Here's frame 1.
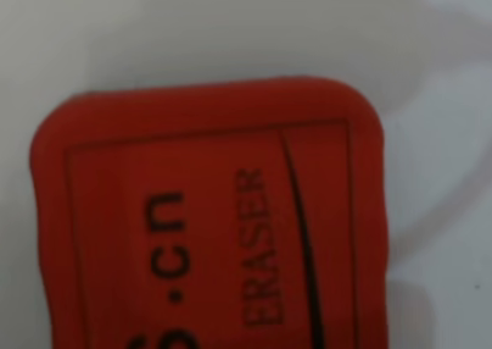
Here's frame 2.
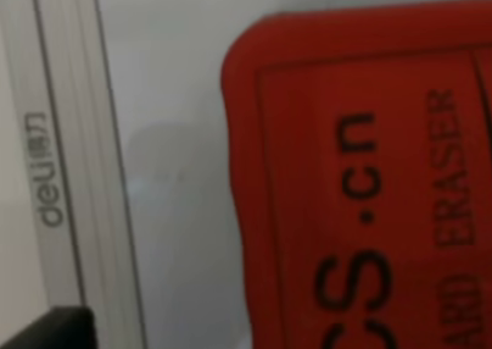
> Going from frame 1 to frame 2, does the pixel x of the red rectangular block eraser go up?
yes
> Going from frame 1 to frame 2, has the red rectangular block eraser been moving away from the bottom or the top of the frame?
the bottom
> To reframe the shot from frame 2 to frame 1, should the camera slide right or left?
right
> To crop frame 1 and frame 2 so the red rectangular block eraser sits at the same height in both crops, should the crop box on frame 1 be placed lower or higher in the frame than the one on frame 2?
lower
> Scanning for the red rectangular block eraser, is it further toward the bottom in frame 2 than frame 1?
no
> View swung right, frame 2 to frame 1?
yes
